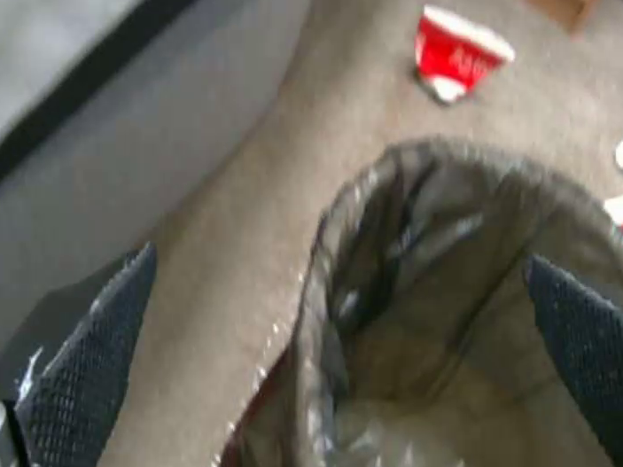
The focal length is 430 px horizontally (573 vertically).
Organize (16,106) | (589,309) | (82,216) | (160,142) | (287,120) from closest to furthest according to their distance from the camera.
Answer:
(589,309) → (16,106) → (82,216) → (160,142) → (287,120)

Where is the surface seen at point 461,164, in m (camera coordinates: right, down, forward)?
(0.079, -0.028, 0.237)

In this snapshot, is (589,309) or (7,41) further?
(7,41)

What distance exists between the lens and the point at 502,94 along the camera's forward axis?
0.80m

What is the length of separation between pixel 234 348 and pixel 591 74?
0.90m

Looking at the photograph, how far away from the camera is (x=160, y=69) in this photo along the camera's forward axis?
0.33 m

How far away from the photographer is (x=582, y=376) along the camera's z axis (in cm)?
9.6

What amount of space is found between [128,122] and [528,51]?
839mm

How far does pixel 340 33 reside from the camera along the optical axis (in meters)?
0.73

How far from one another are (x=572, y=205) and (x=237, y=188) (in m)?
0.35

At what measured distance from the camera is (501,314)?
0.30 meters

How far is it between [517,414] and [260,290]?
0.25m

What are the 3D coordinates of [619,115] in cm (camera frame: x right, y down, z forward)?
(60.9, -17.4, 89.4)

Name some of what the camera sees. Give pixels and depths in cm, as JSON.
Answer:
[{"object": "floor", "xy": [250, 222], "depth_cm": 49.5}]

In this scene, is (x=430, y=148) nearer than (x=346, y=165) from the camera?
Yes

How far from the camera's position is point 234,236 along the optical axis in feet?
1.57

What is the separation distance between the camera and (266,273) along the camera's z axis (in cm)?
47.1

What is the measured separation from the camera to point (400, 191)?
231mm
